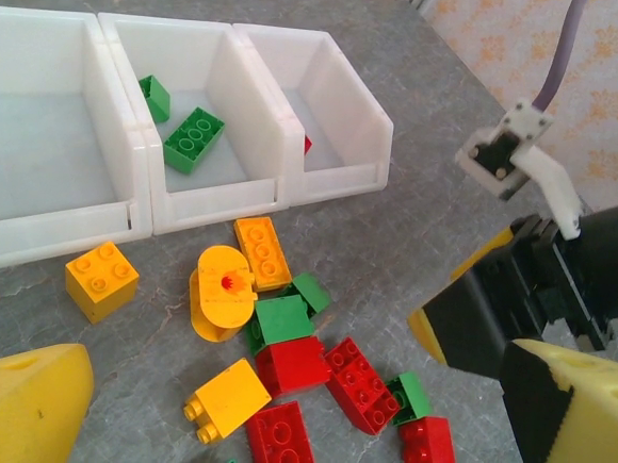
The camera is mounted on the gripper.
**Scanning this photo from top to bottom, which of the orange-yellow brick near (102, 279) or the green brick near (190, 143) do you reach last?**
The orange-yellow brick.

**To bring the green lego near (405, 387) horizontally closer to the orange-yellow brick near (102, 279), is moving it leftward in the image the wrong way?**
No.

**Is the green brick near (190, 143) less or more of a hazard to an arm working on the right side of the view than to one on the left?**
Less.

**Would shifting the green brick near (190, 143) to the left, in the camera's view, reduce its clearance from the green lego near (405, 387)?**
No.

